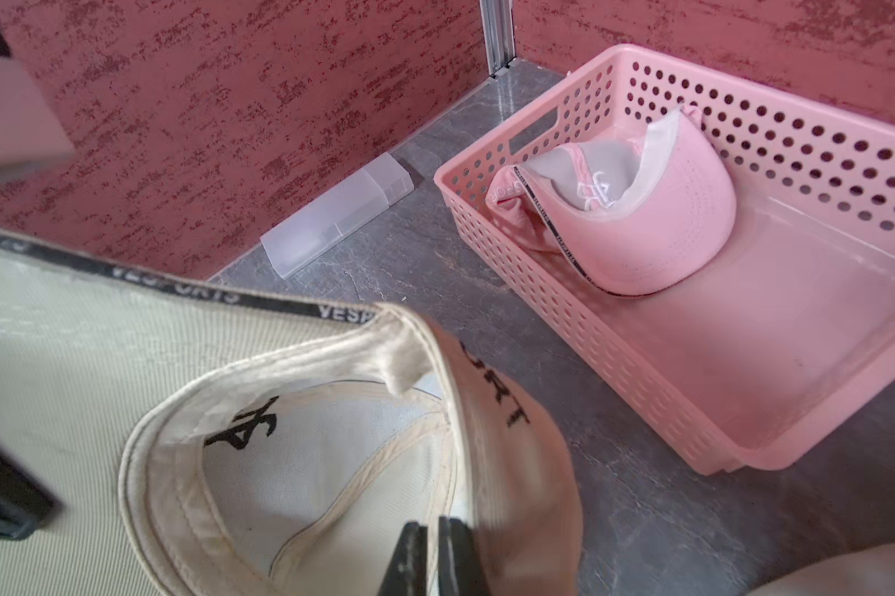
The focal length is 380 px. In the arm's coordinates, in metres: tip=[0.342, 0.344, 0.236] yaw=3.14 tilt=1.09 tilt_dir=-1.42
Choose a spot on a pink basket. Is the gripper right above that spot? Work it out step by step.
Pink basket: at (745, 359)
Spot straight below the gripper: (515, 585)
Gap right in the image ~ 0.196 m
Gap up in the image ~ 0.138 m
Image right, in the arm's axes = (cos(yaw), sin(yaw)) = (cos(3.14), sin(3.14)) = (-1.000, 0.002)
Image up, in the arm's axes = (-sin(yaw), cos(yaw)) = (-0.002, -1.000)
Move = gap right * image right + gap up * image up = 0.196 * (-1.000, 0.002) + 0.138 * (-0.002, -1.000) = (-0.196, -0.138) m
Goal = tip + move = (0.342, 0.344) + (-0.196, -0.138) = (0.146, 0.206) m
Length of the move = sqrt((-0.196)**2 + (-0.138)**2) = 0.240 m
Lined up (within 0.02 m)? 0.240 >= 0.02, so no
